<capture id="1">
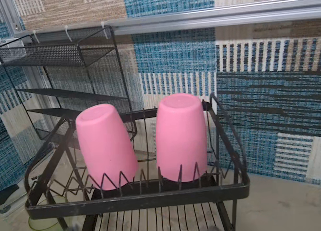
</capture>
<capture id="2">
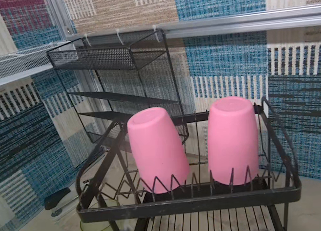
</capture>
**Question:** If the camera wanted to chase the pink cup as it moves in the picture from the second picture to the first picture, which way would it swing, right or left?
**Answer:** left

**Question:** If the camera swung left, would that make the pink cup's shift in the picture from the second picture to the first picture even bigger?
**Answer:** no

